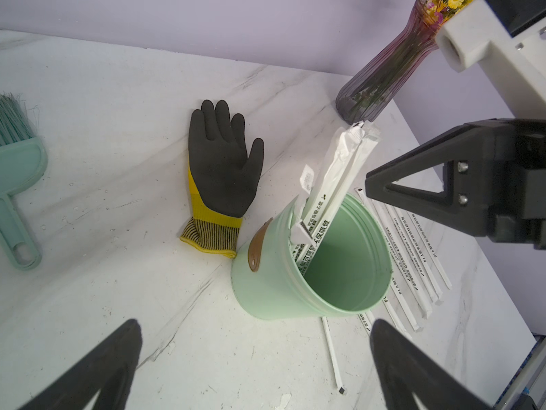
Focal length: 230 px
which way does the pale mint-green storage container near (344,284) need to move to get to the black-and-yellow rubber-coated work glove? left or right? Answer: left
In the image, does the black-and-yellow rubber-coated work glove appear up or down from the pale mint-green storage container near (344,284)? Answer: up
